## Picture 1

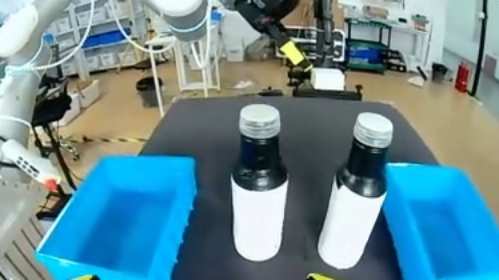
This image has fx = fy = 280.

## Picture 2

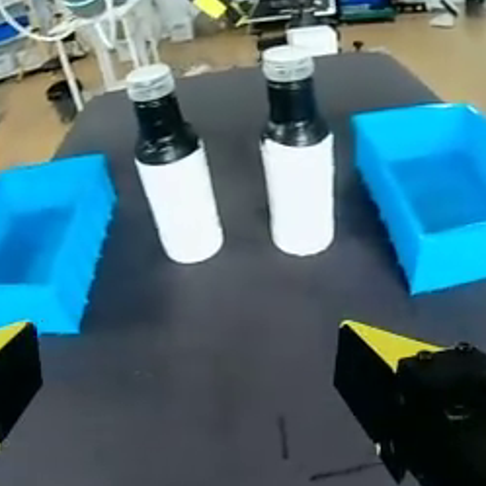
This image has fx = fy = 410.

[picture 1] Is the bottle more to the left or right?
right
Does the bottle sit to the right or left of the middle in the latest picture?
left
